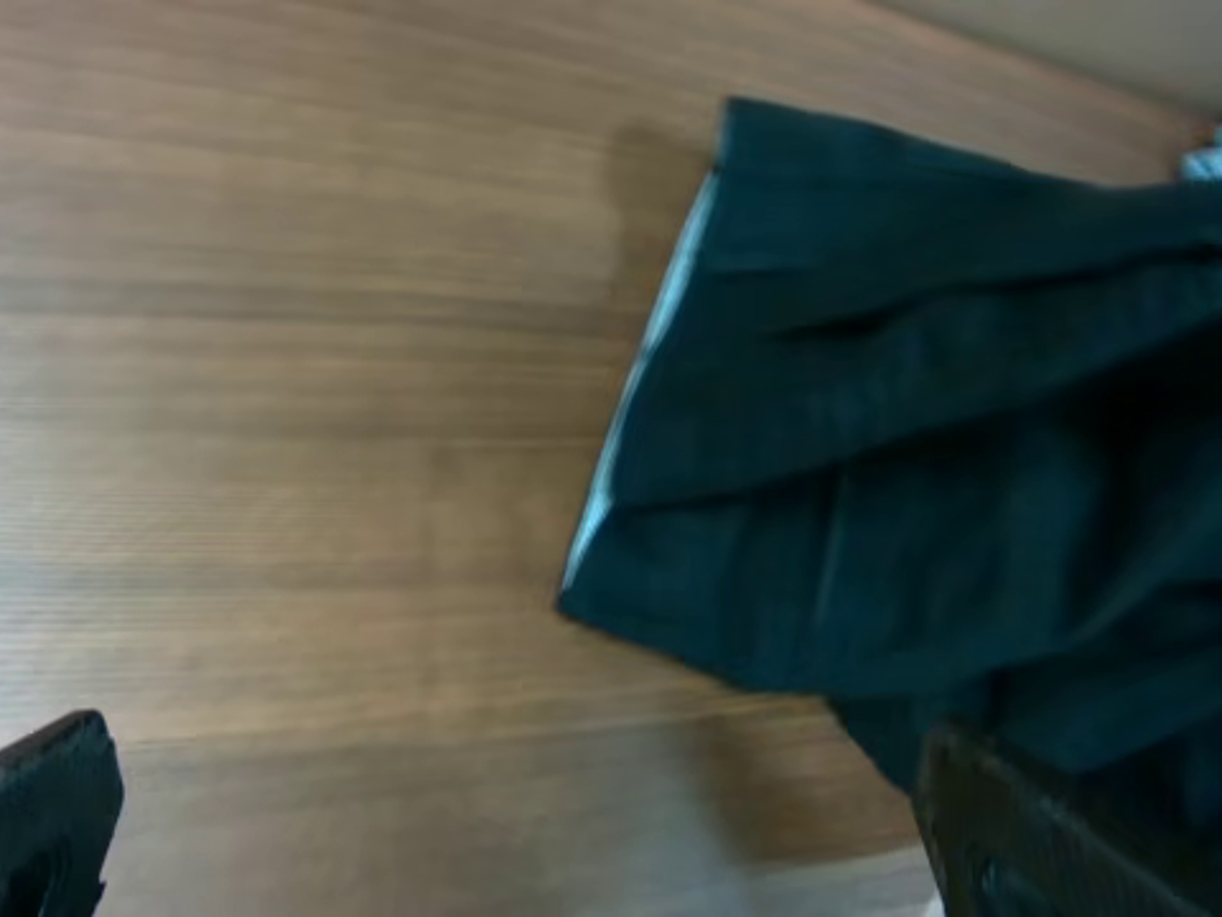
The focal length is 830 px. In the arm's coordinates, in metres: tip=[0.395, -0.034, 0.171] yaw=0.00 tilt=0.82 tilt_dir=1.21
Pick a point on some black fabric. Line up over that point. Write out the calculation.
Black fabric: pixel (915, 469)
Going straight down, the gripper lands at: (307, 727)
Gap right in the picture ≈ 0.208 m
Gap up in the picture ≈ 0.094 m
Picture right, in the arm's axes = (cos(yaw), sin(yaw)) = (cos(0.00), sin(0.00)) = (1.000, 0.000)
Picture up, in the arm's axes = (-sin(yaw), cos(yaw)) = (0.000, 1.000)
Move = gap right × picture right + gap up × picture up = 0.208 × (1.000, 0.000) + 0.094 × (0.000, 1.000) = (0.208, 0.094) m
Goal = tip + move = (0.395, -0.034) + (0.208, 0.094) = (0.603, 0.060) m
Length of the move = √(0.208² + 0.094²) = 0.228 m
Lined up to begin with (within 0.02 m)? 0.228 ≥ 0.02, so no
